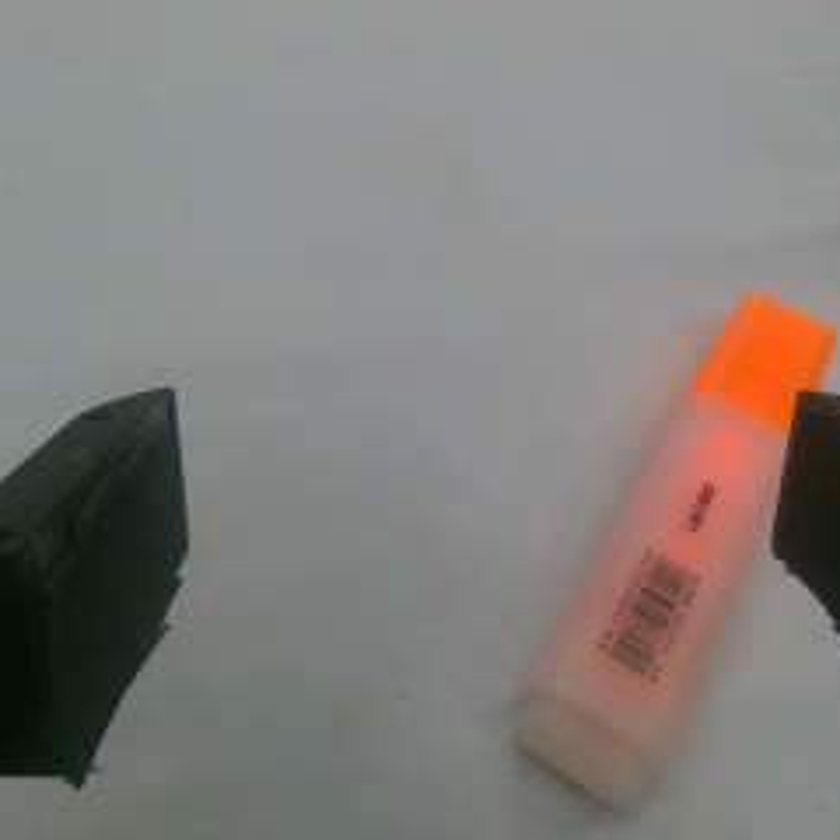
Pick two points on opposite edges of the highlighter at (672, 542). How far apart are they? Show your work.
Real size ~ 2.3 cm
Edge pixels: (620, 517), (739, 576)
Size in the image = sqrt((739 - 620)**2 + (576 - 517)**2) = 133 px
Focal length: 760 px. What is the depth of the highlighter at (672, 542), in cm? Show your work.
Depth = focal length * real size / size in the image = 760 * 2.3 / 133 = 13.1 cm
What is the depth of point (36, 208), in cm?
20.2
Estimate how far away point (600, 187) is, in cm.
22.8
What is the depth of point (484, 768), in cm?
12.8
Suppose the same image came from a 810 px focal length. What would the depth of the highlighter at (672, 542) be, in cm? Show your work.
Depth = focal length * real size / size in the image = 810 * 2.3 / 133 = 14.0 cm
